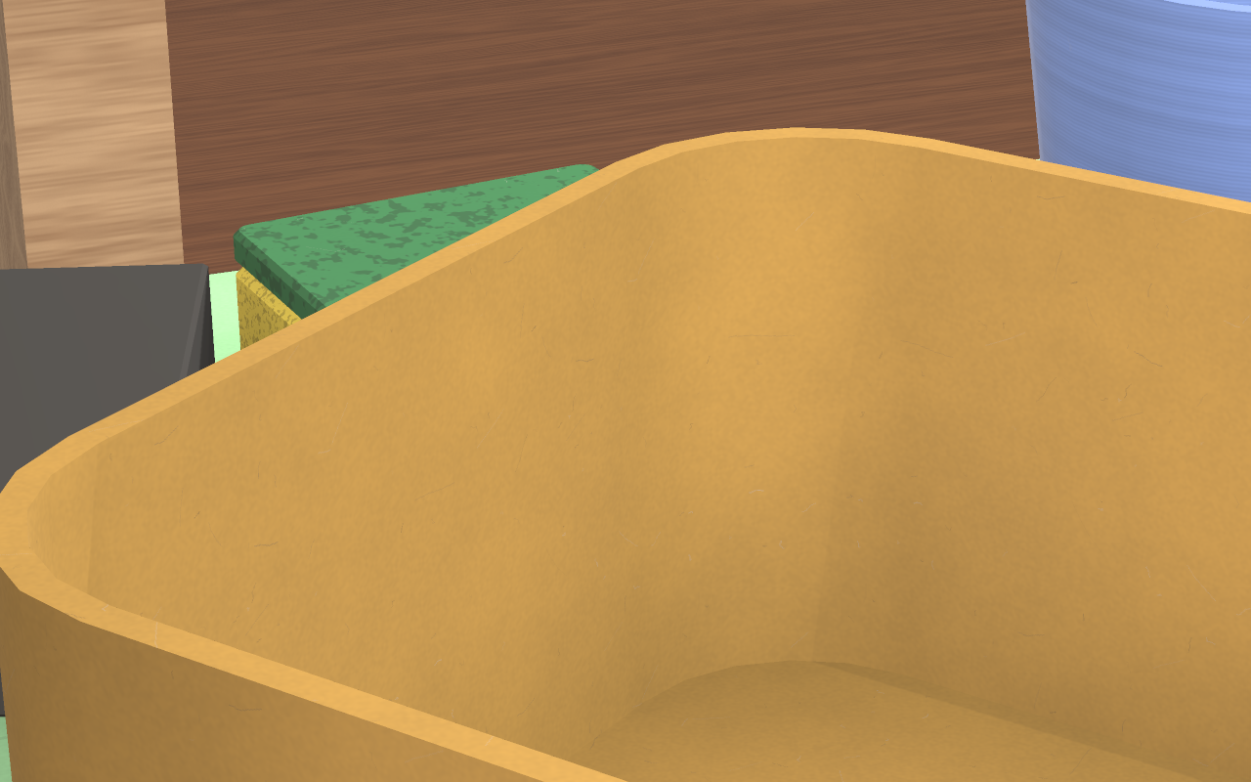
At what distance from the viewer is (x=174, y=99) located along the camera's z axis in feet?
10.97

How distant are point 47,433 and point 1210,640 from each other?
0.17 meters

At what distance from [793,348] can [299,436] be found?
92 millimetres

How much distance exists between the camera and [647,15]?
360.5 cm

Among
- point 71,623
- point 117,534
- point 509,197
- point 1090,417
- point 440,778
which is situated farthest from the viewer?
point 509,197

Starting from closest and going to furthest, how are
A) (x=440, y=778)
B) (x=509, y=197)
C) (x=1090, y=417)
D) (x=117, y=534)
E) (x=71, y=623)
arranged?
(x=440, y=778) < (x=71, y=623) < (x=117, y=534) < (x=1090, y=417) < (x=509, y=197)

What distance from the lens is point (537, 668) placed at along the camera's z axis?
1.337 ft

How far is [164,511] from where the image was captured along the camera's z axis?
1.106 feet

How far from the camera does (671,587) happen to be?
1.412 feet

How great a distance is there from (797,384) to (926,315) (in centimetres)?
2.1

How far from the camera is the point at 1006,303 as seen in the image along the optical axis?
0.41 meters

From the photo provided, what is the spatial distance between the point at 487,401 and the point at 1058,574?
0.09 metres

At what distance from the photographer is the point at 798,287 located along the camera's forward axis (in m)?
0.42

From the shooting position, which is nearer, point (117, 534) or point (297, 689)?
point (297, 689)

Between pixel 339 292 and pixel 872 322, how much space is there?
11.0 centimetres

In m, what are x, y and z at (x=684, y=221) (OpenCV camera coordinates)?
(0.008, -0.022, 0.411)

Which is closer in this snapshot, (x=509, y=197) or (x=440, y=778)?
(x=440, y=778)

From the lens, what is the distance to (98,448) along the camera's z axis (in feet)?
1.07

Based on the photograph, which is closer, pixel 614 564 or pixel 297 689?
pixel 297 689

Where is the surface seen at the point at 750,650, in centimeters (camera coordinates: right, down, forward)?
(1.8, 3.6, 44.1)

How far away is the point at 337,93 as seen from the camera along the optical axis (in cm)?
335.6

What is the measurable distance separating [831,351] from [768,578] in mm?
35

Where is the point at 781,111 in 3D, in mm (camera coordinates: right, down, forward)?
(163, -292, 3282)
